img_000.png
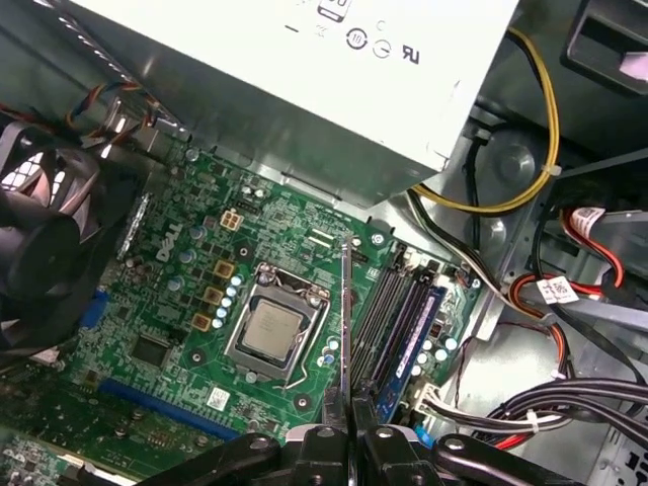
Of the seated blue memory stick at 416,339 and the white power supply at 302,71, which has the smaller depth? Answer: The white power supply.
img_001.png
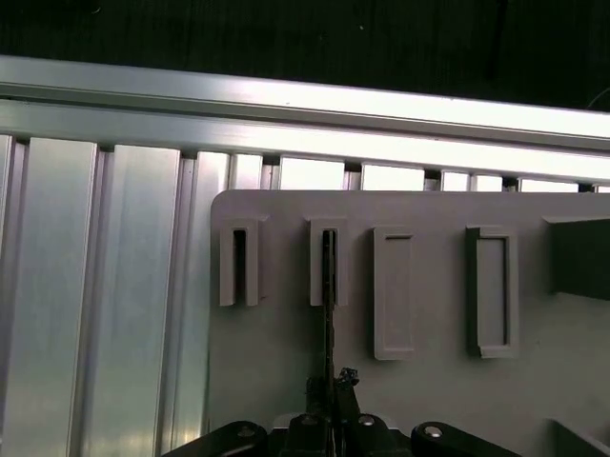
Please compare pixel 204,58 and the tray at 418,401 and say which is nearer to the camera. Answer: The tray at 418,401.
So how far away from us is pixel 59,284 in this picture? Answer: Approx. 17.6 cm.
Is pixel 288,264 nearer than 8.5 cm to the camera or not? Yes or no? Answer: No.
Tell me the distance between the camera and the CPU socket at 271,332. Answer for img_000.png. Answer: Approx. 25.7 cm.
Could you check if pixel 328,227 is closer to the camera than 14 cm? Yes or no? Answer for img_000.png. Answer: No.
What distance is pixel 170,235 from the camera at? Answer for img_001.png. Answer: Approx. 17.8 cm.
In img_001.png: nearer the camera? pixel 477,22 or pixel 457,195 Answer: Pixel 457,195.
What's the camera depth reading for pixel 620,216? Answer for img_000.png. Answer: Approx. 20.3 cm.
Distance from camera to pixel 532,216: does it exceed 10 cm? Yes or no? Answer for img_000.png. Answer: Yes.
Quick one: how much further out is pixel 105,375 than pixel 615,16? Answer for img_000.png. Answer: Approx. 13.1 cm.
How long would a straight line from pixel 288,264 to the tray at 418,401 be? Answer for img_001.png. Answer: Approx. 8.9 cm.
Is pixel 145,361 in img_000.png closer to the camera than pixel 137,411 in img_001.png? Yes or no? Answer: No.
